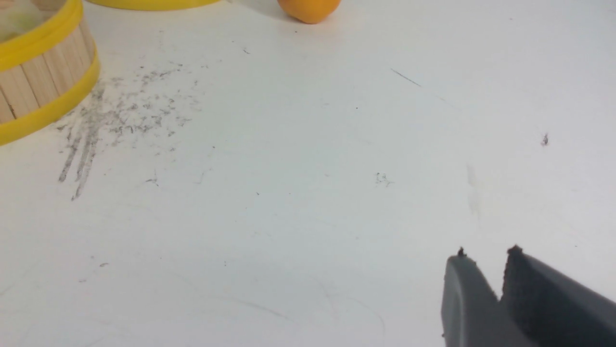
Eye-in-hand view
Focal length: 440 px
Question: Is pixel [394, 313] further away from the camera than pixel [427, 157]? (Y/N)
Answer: N

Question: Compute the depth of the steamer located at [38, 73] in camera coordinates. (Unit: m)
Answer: Depth: 0.305 metres.

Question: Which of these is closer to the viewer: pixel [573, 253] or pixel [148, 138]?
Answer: It looks like pixel [573, 253] is nearer.

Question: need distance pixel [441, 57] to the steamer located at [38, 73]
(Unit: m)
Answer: ~0.328 metres

